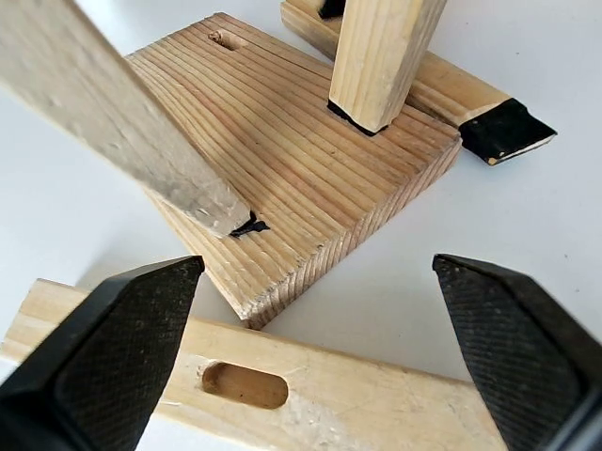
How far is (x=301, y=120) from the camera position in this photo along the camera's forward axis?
6.35 inches

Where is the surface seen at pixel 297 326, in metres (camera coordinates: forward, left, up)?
(0.127, 0.005, -0.037)

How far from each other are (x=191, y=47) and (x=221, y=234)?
173 millimetres

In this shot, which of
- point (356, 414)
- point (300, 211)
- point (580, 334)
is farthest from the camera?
point (300, 211)

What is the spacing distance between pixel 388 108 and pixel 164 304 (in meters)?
0.133

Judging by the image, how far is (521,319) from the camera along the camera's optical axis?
6.0cm

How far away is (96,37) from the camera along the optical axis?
2.37 inches

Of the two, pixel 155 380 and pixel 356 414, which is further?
pixel 356 414

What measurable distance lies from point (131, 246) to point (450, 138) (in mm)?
176

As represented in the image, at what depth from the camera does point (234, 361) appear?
107 millimetres

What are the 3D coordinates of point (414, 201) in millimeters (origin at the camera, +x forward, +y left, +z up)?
(154, -57, 23)

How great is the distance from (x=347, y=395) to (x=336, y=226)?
65mm

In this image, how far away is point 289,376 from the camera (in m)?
0.101

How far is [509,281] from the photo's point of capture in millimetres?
66

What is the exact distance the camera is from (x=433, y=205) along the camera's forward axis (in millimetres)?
151

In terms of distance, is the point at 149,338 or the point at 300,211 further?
the point at 300,211

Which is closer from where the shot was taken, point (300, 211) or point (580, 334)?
point (580, 334)

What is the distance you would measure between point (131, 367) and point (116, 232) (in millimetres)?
124

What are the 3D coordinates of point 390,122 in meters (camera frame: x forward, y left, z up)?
(0.153, -0.044, 0.065)

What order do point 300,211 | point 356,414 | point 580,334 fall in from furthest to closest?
1. point 300,211
2. point 356,414
3. point 580,334

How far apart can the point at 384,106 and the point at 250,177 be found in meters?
0.074

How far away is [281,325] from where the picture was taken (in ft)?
0.422

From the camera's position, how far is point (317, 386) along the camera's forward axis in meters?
0.099
